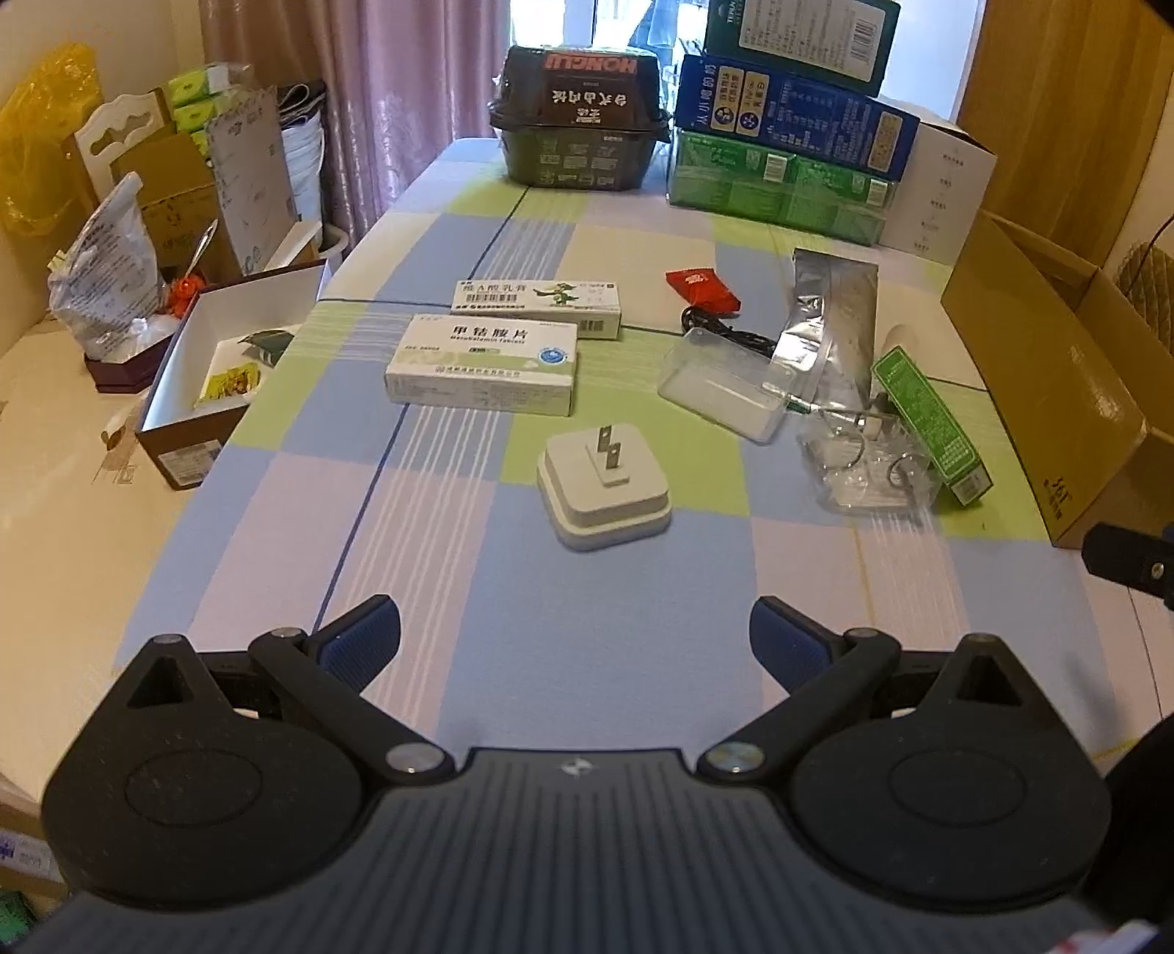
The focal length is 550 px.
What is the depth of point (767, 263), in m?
0.512
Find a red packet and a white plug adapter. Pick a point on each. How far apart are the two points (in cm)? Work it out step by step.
Red packet: pixel (701, 287), depth: about 43.6 cm
White plug adapter: pixel (604, 490), depth: about 27.8 cm
Difference across the image: about 18.8 cm
Depth difference = 43.6 - 27.8 = 15.8 cm
Total distance = sqrt(difference across the image^2 + depth difference^2) = sqrt(18.8^2 + 15.8^2) = 24.6 cm
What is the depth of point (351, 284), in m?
0.442
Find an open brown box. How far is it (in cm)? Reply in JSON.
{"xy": [221, 368], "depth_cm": 74.9}
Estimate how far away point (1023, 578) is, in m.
0.283
